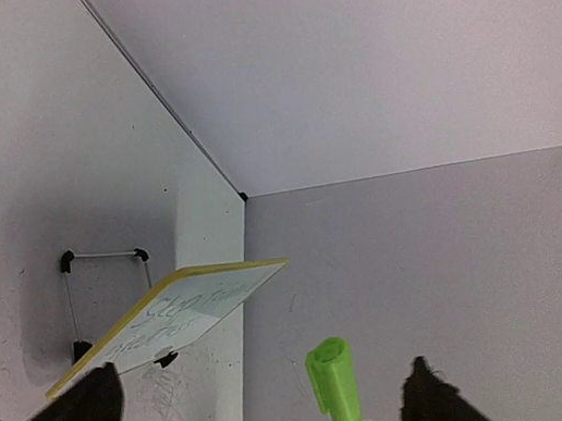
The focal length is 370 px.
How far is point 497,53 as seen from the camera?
0.579 metres

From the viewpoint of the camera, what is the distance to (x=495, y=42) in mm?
558

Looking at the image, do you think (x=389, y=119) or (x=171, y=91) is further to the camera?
(x=389, y=119)

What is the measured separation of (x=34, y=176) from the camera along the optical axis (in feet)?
1.093

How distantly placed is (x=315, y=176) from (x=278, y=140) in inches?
7.06

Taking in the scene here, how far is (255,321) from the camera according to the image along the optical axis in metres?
0.862

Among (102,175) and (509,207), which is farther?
(509,207)

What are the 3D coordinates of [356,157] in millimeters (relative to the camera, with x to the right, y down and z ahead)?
(183, -128, 875)

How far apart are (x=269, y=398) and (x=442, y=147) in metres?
0.720

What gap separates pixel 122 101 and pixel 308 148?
0.447 meters

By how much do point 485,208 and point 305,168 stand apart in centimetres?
46.9

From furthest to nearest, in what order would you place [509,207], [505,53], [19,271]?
1. [509,207]
2. [505,53]
3. [19,271]

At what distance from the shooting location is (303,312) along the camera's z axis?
850mm

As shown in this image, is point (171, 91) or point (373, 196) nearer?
point (171, 91)

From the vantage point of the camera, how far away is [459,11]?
0.506 metres

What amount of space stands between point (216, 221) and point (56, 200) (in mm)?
446

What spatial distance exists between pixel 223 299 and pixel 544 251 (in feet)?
2.533

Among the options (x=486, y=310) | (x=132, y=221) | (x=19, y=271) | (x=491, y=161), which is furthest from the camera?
(x=491, y=161)

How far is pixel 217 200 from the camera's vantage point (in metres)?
0.816

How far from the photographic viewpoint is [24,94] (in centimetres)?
32.5

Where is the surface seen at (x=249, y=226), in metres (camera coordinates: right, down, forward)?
(-0.083, 0.044, 0.993)

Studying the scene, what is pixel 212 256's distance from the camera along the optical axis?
74.9 cm

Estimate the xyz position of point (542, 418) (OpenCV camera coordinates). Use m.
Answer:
(0.571, 0.451, 0.579)
